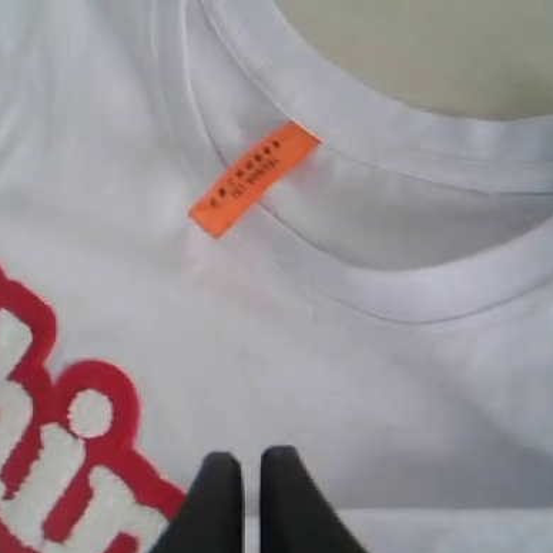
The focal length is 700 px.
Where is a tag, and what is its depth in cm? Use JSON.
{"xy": [252, 177], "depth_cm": 23.8}
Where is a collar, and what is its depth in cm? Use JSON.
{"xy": [421, 285], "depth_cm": 21.3}
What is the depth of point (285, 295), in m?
0.243
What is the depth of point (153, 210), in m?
0.269
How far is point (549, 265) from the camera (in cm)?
21.2
